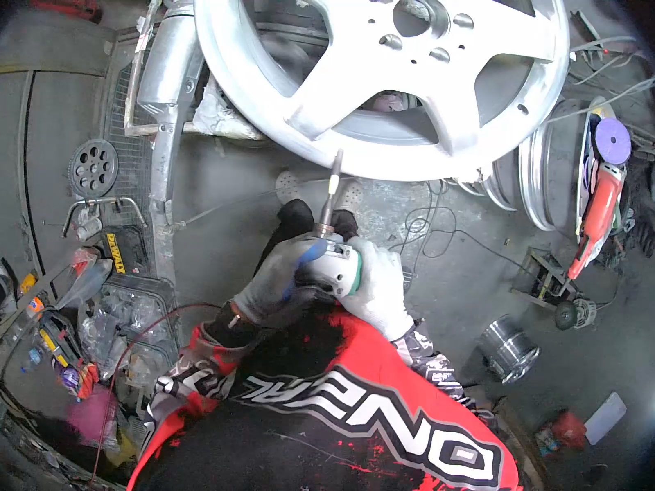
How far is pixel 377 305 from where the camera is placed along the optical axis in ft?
1.177

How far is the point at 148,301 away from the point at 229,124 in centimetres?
116.5

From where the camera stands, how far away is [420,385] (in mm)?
246

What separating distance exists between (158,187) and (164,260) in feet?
3.455

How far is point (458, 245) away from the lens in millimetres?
1276

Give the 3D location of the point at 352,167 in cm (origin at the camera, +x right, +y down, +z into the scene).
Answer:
(4.1, -12.9, 39.9)

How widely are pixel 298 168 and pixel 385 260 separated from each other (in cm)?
78.8

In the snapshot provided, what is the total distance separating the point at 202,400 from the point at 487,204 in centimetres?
160.4

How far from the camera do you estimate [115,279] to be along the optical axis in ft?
3.566

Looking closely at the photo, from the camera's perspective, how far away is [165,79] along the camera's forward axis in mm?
263

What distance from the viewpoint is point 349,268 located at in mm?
348

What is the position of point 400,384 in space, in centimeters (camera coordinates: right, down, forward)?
(8.2, 15.1, 23.6)

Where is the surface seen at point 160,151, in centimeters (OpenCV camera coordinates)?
(-28.1, -16.2, 33.4)

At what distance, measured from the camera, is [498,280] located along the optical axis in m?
1.437

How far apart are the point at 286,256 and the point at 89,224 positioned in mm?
1389

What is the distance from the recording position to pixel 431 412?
0.678ft

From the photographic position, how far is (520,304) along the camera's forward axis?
1.495 metres
